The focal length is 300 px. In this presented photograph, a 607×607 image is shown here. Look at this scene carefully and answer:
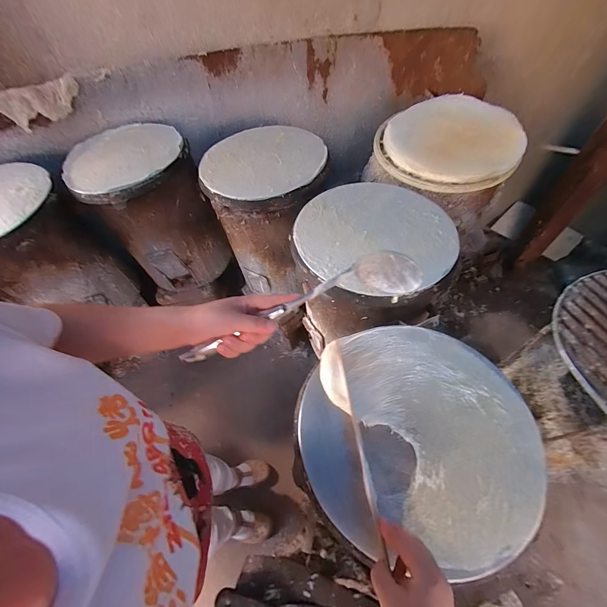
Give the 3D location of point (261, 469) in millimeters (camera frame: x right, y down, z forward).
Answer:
(-169, 670, 1209)

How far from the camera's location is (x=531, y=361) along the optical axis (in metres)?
0.765

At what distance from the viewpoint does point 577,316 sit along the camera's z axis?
583mm

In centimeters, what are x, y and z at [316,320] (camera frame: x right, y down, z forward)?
(3.7, 4.7, 85.2)

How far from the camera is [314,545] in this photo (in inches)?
32.98

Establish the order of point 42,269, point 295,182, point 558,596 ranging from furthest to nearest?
point 558,596 → point 42,269 → point 295,182

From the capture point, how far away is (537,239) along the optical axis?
146.2 centimetres

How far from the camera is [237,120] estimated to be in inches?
49.48

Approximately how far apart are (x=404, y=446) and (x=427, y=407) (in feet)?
0.253

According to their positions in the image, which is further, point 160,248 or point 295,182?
point 160,248

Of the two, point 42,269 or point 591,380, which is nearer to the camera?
point 591,380

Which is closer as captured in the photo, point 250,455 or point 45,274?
point 45,274

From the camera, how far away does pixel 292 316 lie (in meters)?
1.222

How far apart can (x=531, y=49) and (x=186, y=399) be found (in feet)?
6.216

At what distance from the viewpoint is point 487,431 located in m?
0.478

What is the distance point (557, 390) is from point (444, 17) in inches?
46.00

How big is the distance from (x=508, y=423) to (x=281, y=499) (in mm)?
968

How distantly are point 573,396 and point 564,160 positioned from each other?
3.579ft

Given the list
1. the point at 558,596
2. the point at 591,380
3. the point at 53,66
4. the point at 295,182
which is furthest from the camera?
the point at 53,66

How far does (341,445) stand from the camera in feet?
1.599

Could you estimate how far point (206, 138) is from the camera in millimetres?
1319

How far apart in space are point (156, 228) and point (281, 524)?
3.797 ft

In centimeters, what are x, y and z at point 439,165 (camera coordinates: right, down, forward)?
(37.7, -38.2, 83.1)
